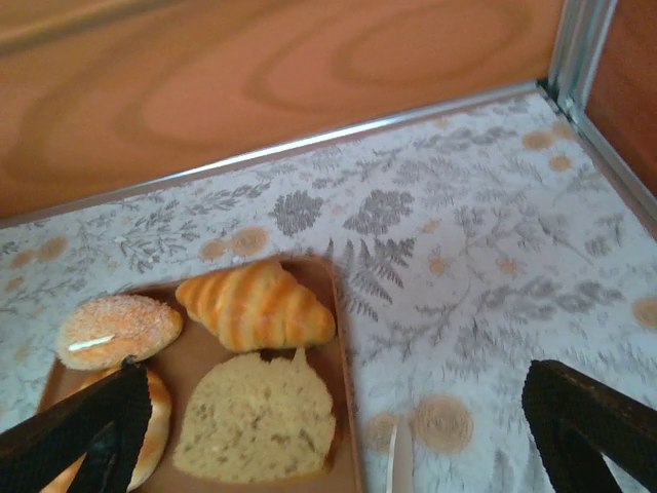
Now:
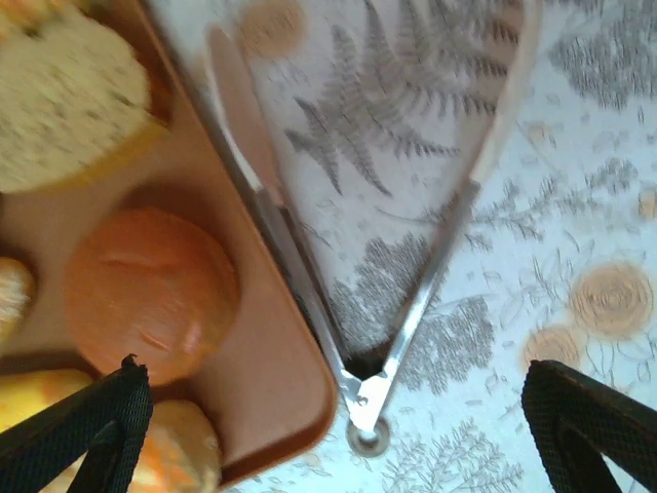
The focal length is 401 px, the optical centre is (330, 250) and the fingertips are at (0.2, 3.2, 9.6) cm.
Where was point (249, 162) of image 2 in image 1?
out of view
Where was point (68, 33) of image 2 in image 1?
[290, 370]
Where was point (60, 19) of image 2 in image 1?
[289, 358]
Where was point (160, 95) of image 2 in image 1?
[335, 444]
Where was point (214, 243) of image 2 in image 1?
out of view
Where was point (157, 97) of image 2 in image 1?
[333, 446]
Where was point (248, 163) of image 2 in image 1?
out of view
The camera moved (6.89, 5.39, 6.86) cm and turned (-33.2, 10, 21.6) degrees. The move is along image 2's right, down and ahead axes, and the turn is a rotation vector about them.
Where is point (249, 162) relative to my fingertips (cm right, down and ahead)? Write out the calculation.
Match in image 1: out of view, so can't triangulate
Estimated depth ≈ 21.5 cm
Right of the camera = (x − centre x) × depth ÷ focal length = (249 − 330) × 21.5 ÷ 401 = -4.3 cm
Down from the camera = (y − centre y) × depth ÷ focal length = (162 − 250) × 21.5 ÷ 401 = -4.7 cm
Offset = (right, down, depth) − fingertips = (-4.3, -4.7, 21.5) − (0.2, 3.2, 9.6) = (-4.5, -7.9, 11.9) cm
Between the fingers? no
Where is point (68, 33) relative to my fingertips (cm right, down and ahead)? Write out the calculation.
Match in image 1: (290, 370)
Lens distortion: small
Corrected for the turn = (290, 370) rotated by (33.2, -10, -21.6) degrees = (221, 157)
Shift in x = 221 − 68 = 153 px
Pixels from centre = 221 − 330 = -109 px
Depth = (focal length × move right − pixels from centre × move ahead) ÷ shift = (401 × 6.89 − (-109) × 6.86) ÷ 153 = (2762.89 − (-747.74)) ÷ 153 = 3510.63 ÷ 153 = 22.9 cm
Right of the camera ≈ -15.2 cm
Down from the camera ≈ -12.6 cm
Offset = (right, down, depth) − fingertips = (-15.2, -12.6, 22.9) − (0.2, 3.2, 9.6) = (-15.4, -15.8, 13.3) cm
Between the fingers? no
